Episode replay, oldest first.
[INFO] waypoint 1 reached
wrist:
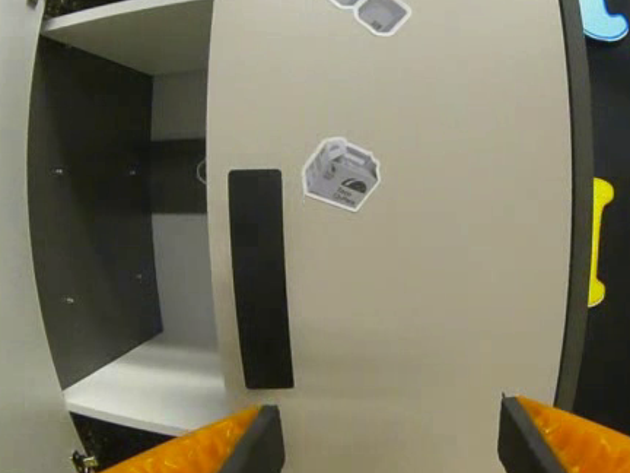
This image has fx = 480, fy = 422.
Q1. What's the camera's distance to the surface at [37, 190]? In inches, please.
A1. 16.3 in

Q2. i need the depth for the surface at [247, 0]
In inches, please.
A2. 11.4 in

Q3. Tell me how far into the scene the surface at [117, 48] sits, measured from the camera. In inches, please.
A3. 18.6 in

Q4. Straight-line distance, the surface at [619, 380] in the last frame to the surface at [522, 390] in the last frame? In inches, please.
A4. 35.1 in

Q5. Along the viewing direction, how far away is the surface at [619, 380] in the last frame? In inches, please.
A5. 36.5 in

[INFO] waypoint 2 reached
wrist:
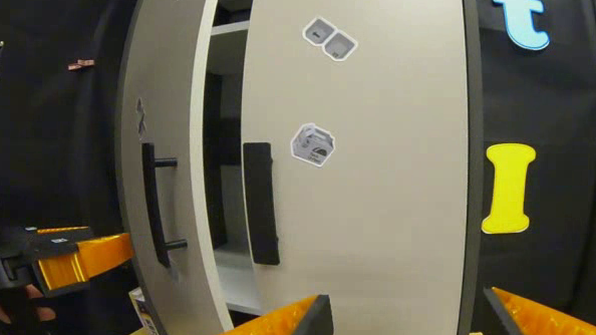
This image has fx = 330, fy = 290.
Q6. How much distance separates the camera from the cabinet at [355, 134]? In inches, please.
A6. 12.4 in

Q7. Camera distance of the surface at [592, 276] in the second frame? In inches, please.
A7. 27.7 in

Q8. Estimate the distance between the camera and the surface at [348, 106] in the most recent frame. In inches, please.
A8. 12.4 in

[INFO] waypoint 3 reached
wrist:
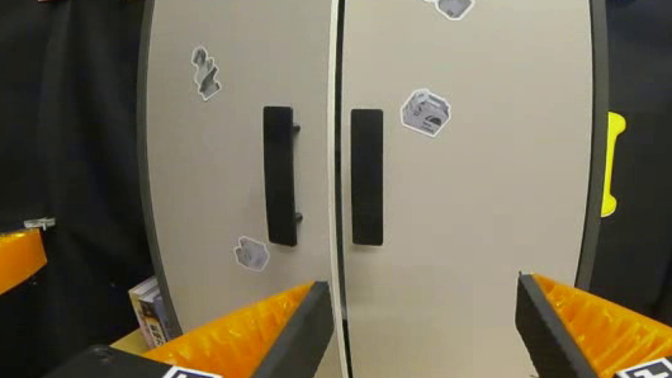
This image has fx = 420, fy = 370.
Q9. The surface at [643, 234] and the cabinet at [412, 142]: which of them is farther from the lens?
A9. The surface at [643, 234]

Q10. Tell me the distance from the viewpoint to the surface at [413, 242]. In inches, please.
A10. 14.7 in

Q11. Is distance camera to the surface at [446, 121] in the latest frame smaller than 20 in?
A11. Yes

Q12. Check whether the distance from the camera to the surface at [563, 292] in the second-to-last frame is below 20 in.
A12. No

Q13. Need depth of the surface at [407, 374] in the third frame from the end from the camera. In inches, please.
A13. 12.6 in

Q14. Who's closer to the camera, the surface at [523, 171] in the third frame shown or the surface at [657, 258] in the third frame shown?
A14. The surface at [523, 171] in the third frame shown

